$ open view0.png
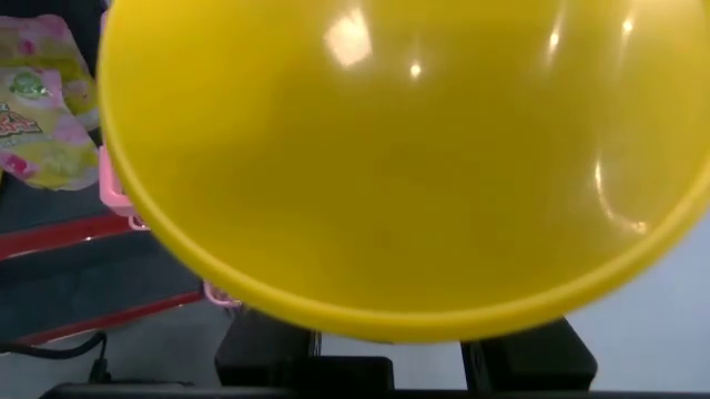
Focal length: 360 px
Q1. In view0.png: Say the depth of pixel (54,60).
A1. About 53 centimeters

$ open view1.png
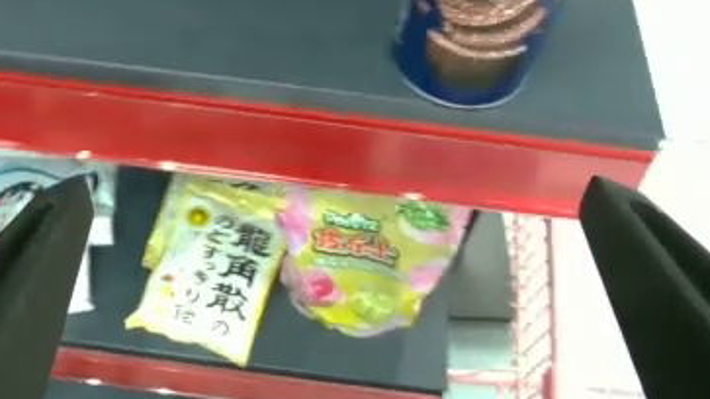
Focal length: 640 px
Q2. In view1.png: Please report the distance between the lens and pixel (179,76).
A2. About 29 centimeters

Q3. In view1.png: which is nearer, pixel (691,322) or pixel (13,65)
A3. Pixel (691,322)

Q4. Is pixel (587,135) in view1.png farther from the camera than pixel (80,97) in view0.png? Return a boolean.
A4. False

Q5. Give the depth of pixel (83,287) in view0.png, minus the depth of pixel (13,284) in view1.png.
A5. 82 centimeters

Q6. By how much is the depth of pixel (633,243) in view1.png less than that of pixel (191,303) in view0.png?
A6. 90 centimeters

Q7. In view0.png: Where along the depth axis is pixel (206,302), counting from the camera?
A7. About 102 centimeters

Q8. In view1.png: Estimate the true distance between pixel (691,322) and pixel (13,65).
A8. About 29 centimeters

